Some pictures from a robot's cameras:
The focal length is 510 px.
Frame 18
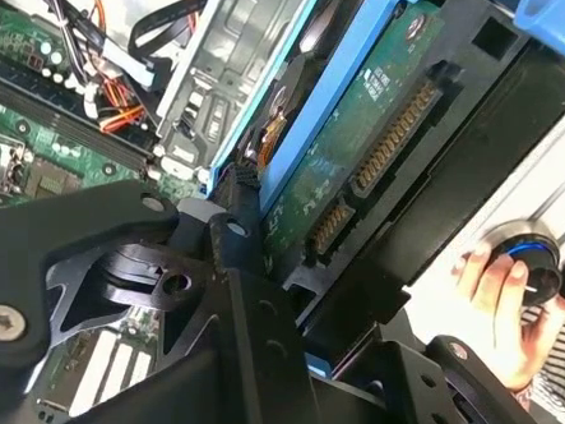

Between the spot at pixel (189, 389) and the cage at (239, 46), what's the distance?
20.6 cm
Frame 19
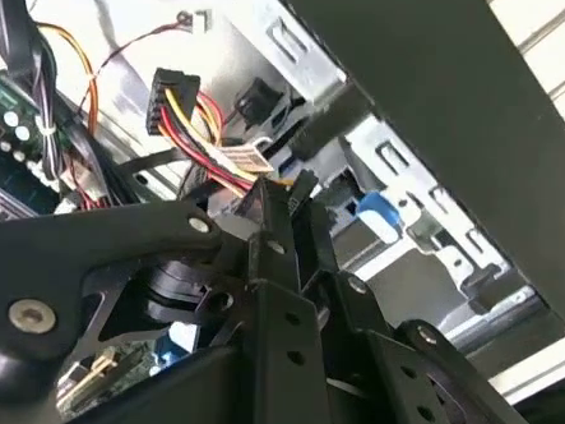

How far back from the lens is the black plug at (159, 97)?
17.6 cm
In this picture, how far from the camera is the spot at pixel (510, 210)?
16.2 cm
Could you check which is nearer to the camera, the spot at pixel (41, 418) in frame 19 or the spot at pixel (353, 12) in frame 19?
the spot at pixel (41, 418) in frame 19
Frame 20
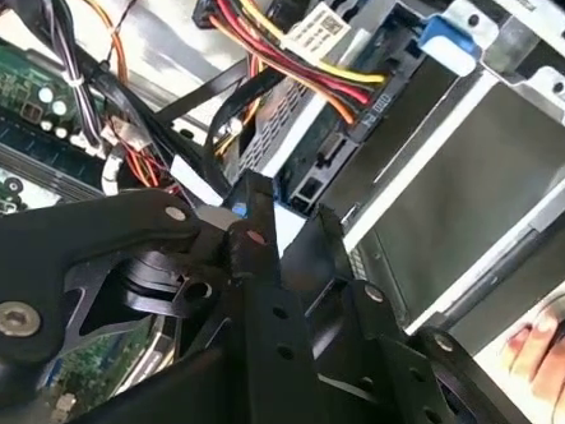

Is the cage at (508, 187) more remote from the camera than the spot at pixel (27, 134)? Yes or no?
no
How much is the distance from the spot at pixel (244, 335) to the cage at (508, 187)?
17.4 cm
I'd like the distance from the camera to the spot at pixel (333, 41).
16.3 cm
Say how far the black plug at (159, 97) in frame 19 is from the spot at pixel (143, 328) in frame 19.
9.8 cm
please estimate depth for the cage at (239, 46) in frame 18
24.9 cm
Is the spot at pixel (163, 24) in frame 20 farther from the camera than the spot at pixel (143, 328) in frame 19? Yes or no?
yes
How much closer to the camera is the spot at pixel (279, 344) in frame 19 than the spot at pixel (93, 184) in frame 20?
20.7 cm
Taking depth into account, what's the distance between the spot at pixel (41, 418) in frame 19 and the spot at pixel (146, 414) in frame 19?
1.4 cm
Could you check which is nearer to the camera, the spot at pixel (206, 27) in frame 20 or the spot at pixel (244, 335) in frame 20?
the spot at pixel (244, 335) in frame 20
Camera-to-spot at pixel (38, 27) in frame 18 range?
37.0 cm
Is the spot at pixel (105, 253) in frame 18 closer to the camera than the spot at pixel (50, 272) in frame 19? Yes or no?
no
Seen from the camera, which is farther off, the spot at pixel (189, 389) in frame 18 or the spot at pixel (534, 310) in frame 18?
the spot at pixel (534, 310) in frame 18
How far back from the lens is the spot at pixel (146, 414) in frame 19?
6.4 cm
